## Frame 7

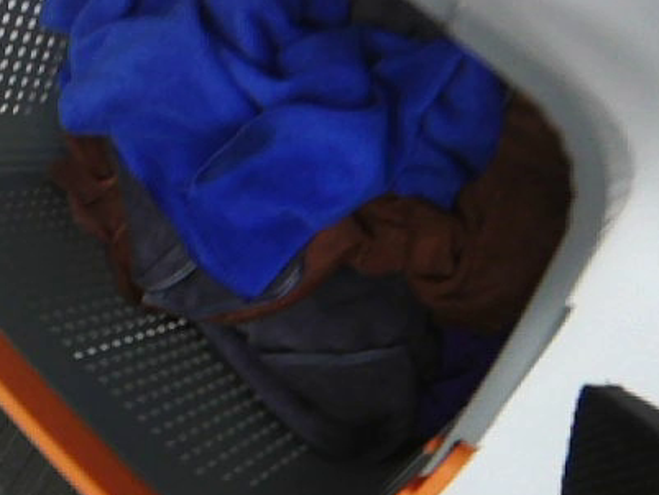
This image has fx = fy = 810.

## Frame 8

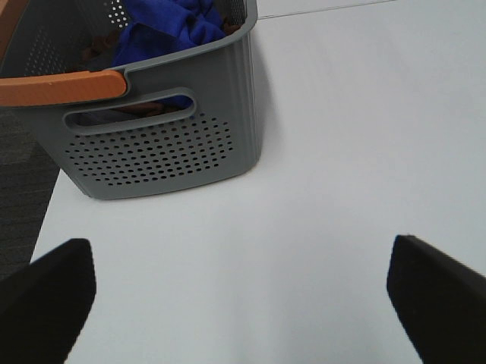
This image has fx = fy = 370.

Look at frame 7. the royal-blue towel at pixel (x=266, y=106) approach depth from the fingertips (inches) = 11.8
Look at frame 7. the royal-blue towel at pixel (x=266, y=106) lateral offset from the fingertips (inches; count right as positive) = +0.6
